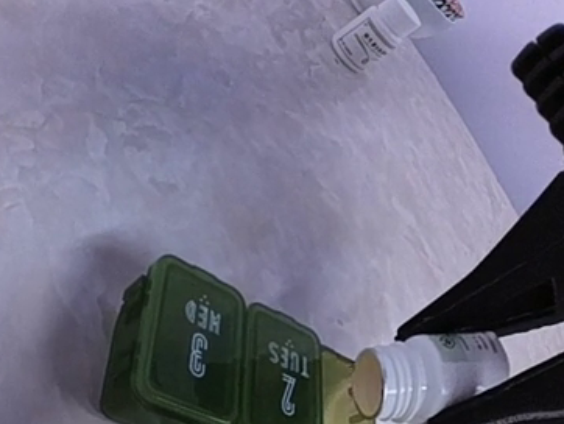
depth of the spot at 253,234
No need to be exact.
Somewhere near 21 centimetres.
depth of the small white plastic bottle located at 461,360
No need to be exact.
Somewhere near 15 centimetres.
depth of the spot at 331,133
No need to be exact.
Somewhere near 30 centimetres.
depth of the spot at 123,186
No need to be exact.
Somewhere near 17 centimetres.
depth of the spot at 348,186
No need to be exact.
Somewhere near 29 centimetres.
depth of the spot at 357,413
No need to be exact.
Somewhere near 16 centimetres.
